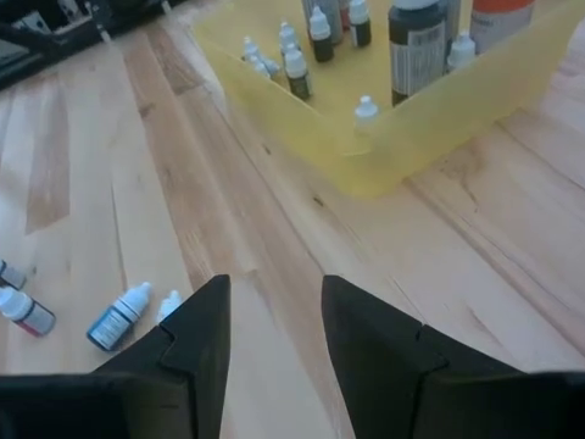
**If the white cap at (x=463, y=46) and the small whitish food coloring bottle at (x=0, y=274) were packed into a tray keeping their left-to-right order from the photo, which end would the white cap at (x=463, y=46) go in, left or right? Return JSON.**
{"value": "right"}

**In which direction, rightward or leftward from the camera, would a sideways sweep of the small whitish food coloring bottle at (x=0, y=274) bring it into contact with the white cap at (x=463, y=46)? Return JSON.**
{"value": "rightward"}

